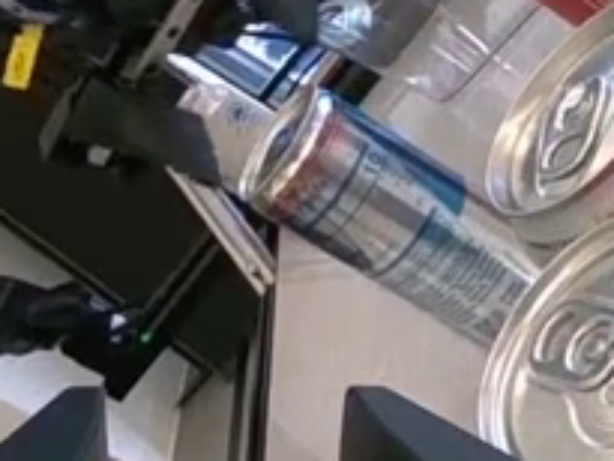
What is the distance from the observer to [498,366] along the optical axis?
0.647ft

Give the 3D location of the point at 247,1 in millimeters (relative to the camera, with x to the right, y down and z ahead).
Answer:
(-27, -98, 420)

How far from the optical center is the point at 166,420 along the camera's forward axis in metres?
3.444

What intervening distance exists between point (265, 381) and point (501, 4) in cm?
28.2

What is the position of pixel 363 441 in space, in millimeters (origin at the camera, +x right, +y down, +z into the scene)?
(5, 21, 99)

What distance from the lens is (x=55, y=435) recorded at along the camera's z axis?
87mm

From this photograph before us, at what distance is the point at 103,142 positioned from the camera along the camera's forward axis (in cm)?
42.4

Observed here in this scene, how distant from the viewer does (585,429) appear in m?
0.168

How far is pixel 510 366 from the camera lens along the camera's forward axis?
0.637 ft

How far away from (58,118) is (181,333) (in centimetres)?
57.5

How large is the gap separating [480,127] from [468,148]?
13 mm

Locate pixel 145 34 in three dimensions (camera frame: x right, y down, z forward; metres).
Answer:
(-0.072, -0.085, 0.421)

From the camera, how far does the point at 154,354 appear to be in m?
0.998

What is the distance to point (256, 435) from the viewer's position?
0.612 m

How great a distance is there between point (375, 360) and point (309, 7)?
21.9 cm

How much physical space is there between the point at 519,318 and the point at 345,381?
0.354m

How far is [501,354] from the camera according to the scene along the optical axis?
19.8 cm
